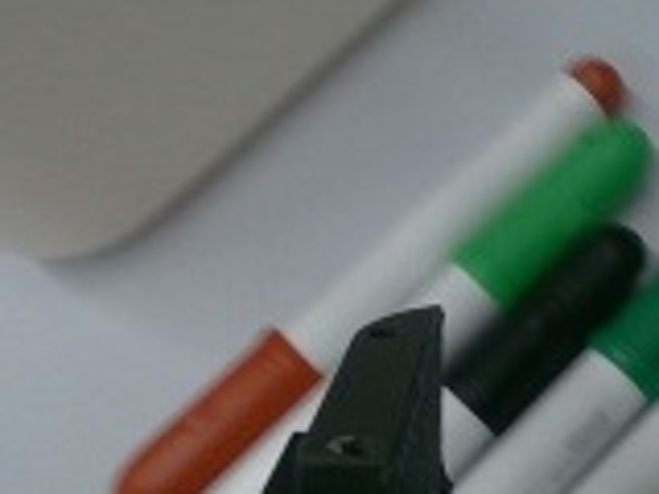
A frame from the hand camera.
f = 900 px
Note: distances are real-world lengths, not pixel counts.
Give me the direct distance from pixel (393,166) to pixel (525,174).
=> Roughly 3.6 cm
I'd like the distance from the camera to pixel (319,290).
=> Roughly 19.7 cm
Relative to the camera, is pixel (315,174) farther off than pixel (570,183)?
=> Yes
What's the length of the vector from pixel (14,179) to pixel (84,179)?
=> Roughly 1.3 cm
